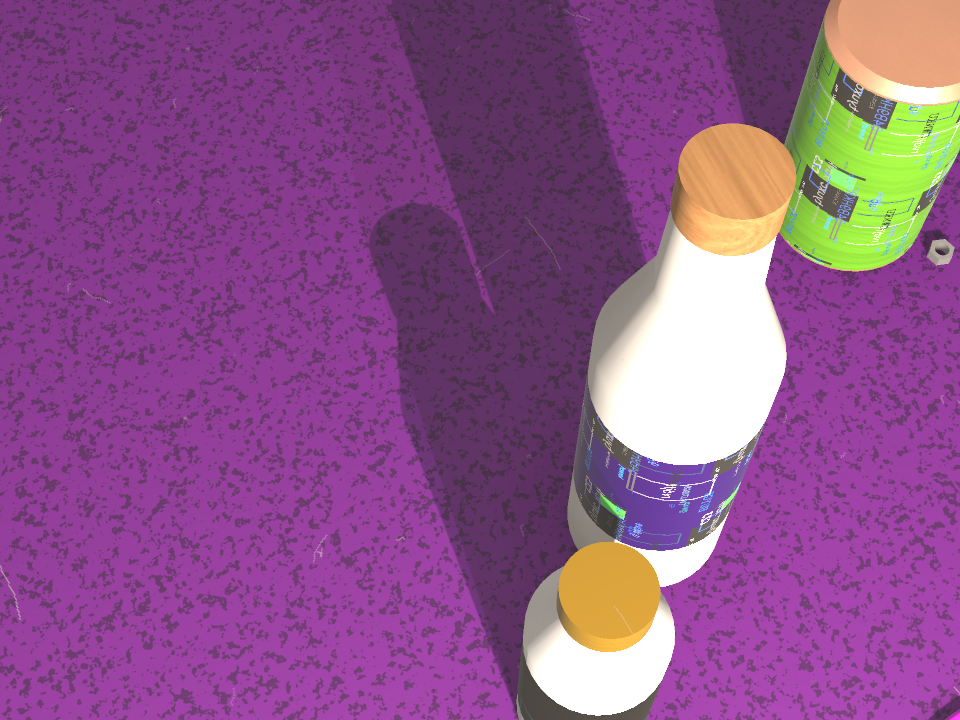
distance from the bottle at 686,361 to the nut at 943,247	10.2 in
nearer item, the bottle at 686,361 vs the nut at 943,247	The bottle
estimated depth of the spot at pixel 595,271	24.9 in
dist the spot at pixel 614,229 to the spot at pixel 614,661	9.8 in
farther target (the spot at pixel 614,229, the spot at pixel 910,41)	The spot at pixel 614,229
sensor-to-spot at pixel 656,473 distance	18.6 in
